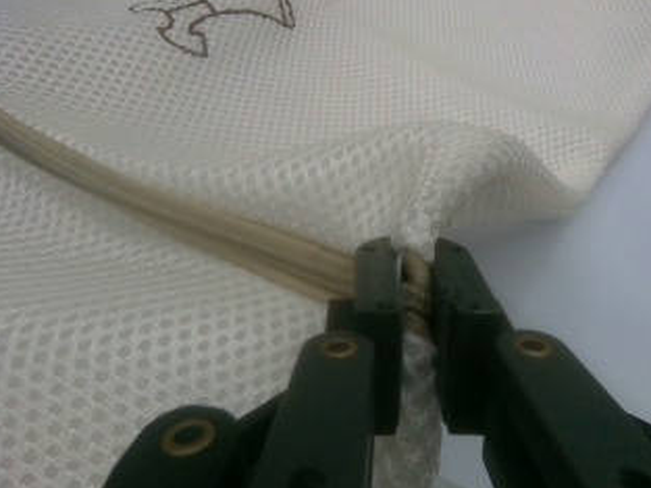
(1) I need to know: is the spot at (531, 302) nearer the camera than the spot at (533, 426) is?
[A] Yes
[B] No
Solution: B
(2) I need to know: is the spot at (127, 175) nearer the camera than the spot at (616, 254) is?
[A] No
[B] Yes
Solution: B
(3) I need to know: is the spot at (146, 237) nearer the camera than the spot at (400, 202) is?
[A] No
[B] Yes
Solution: A
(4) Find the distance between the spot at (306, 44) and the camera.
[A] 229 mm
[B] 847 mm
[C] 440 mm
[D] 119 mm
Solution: A
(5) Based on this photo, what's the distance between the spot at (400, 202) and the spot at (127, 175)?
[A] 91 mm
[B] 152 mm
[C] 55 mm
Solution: A
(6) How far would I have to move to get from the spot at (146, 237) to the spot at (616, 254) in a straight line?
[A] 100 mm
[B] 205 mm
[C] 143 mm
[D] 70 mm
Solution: B
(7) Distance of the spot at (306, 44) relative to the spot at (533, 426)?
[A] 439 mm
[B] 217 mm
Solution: B
